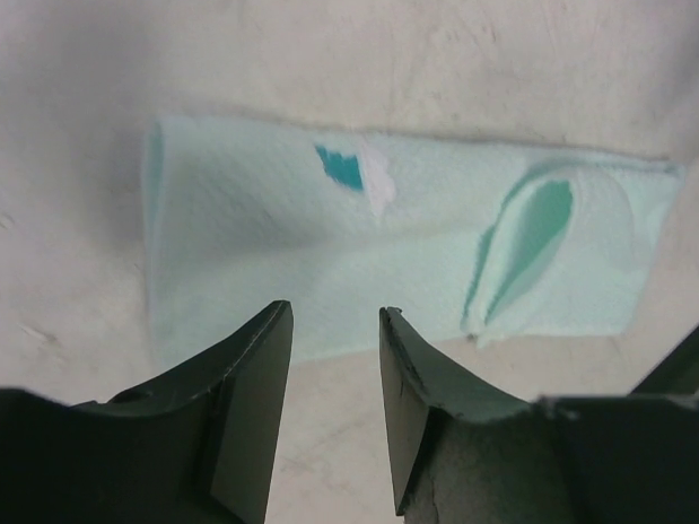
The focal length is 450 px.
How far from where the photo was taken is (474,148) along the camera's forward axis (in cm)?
22.0

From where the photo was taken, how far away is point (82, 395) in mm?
180

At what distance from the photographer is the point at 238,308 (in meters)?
0.20

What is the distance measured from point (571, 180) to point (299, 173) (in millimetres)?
173

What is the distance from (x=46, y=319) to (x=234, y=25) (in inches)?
4.89

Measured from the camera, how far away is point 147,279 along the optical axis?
0.17 meters

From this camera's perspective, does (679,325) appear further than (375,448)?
Yes

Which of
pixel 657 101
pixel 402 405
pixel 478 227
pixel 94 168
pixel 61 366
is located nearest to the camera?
pixel 402 405

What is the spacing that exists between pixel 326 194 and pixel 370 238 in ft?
0.11

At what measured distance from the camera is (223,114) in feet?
0.52

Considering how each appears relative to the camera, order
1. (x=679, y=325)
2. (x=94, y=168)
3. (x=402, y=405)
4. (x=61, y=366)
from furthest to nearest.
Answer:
1. (x=679, y=325)
2. (x=61, y=366)
3. (x=94, y=168)
4. (x=402, y=405)

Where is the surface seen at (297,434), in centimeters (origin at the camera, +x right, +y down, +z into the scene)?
(-2.9, 9.6, 24.6)

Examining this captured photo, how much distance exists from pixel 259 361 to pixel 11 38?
0.379 feet

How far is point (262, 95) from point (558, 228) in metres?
0.20

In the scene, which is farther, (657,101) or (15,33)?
(657,101)

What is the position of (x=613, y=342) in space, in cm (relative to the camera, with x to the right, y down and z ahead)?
(22.6, 6.9, 37.7)

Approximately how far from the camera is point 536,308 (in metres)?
0.30

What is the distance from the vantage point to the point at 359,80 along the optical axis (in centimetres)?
17.8

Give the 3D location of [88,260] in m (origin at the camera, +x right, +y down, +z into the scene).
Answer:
(-0.094, -0.001, 0.158)

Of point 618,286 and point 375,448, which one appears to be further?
point 618,286

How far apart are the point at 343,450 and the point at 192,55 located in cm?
22.7

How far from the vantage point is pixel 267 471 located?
114 millimetres

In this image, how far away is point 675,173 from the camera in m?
0.31
